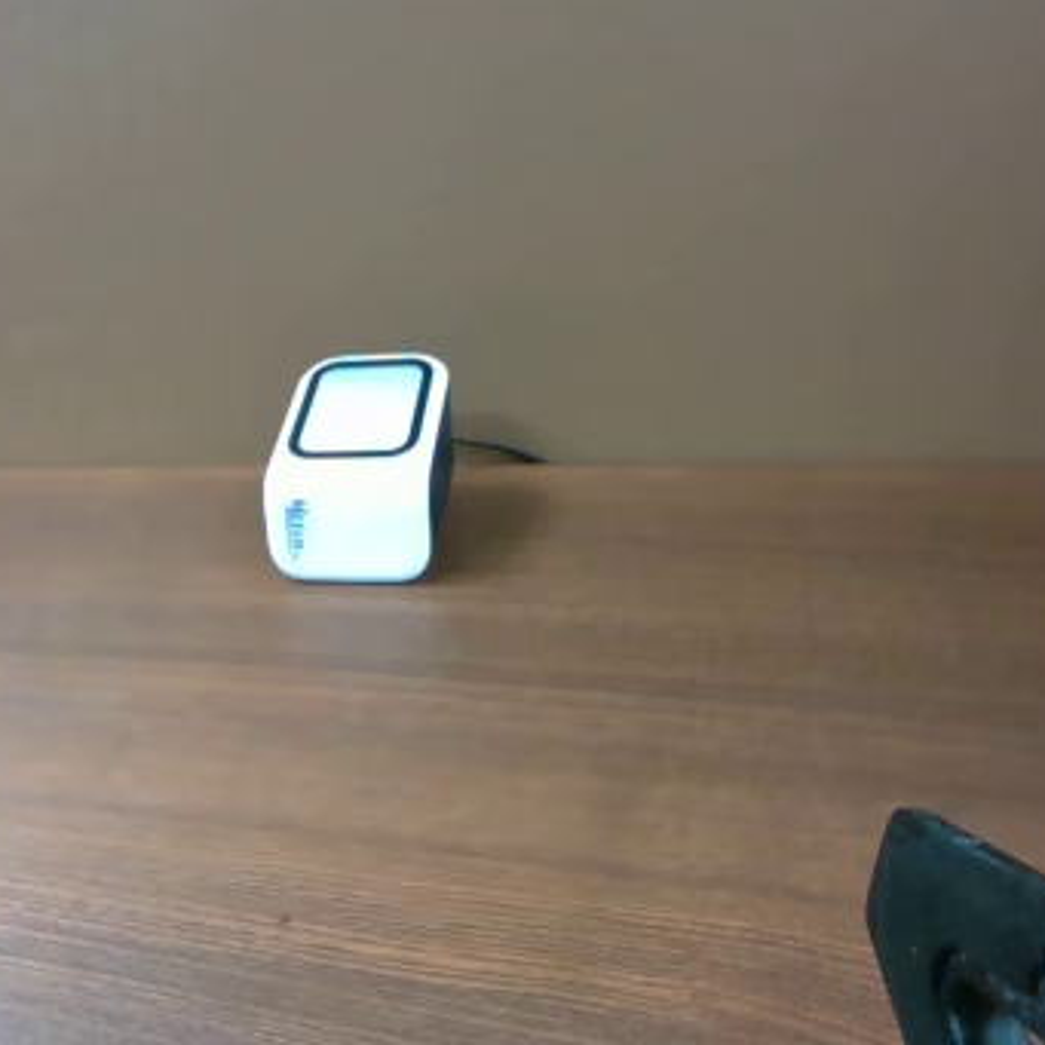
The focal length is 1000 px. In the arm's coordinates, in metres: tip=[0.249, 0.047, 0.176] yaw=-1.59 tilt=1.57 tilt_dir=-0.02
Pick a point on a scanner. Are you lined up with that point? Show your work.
Scanner: pixel (360, 470)
Where the gripper would land if it went straight down: below the image
Error right in the image ≈ -0.033 m
Error up in the image ≈ 0.396 m
Image right, in the arm's axes = (cos(yaw), sin(yaw)) = (cos(-1.59), sin(-1.59)) = (-0.019, -1.000)
Image up, in the arm's axes = (-sin(yaw), cos(yaw)) = (1.000, -0.019)
Move = error right · image right + error up · image up = -0.033 · (-0.019, -1.000) + 0.396 · (1.000, -0.019) = (0.397, 0.025) m
Target = tip + move = (0.249, 0.047) + (0.397, 0.025) = (0.646, 0.072) m
Distance to move = √(0.397² + 0.025²) = 0.398 m
Lined up (within 0.02 m)? 0.398 ≥ 0.02, so no
